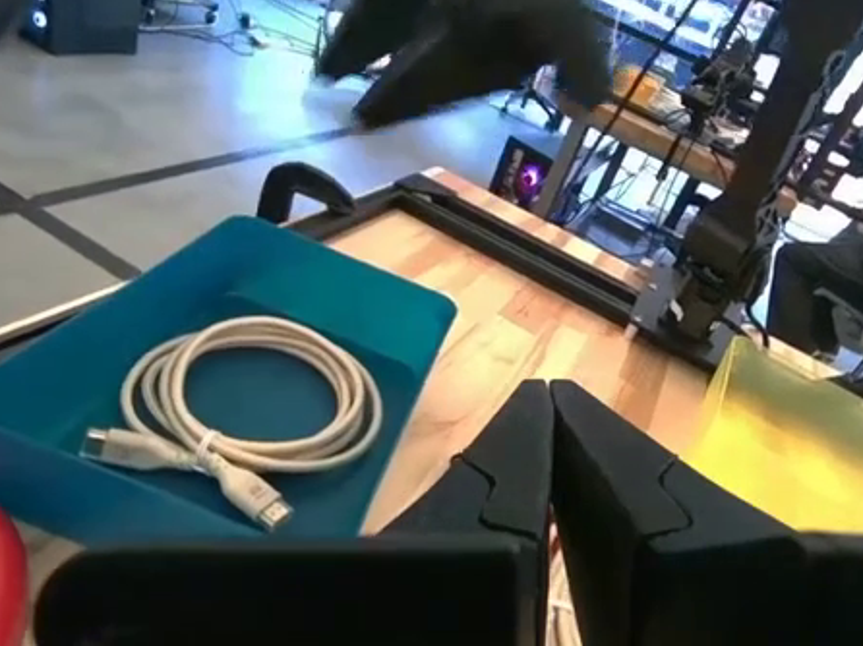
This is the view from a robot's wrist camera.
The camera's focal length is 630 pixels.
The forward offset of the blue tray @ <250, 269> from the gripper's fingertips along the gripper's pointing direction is 0.378 meters.
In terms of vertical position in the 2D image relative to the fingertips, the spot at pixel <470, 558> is further down.
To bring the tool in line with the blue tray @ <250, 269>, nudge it left.
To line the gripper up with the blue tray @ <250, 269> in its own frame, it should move 0.204 meters left and 0.088 meters down.
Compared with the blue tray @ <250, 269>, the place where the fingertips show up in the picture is lower.
